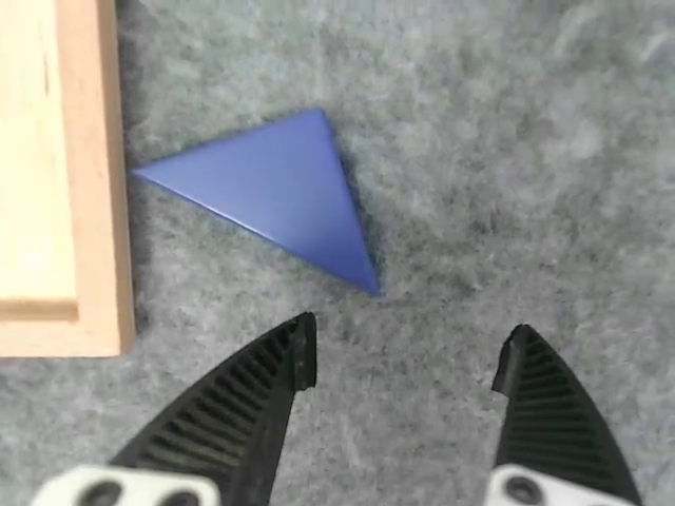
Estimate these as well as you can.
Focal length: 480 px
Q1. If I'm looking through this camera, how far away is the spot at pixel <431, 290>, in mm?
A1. roughly 132 millimeters

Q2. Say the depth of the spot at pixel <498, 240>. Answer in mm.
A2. roughly 130 millimeters

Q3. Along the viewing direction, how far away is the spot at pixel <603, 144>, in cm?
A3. roughly 12.6 centimeters

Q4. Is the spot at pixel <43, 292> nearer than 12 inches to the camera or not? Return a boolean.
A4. true

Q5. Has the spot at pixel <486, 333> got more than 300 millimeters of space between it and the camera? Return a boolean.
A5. false

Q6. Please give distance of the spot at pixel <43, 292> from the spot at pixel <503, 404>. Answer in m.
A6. roughly 0.129 meters

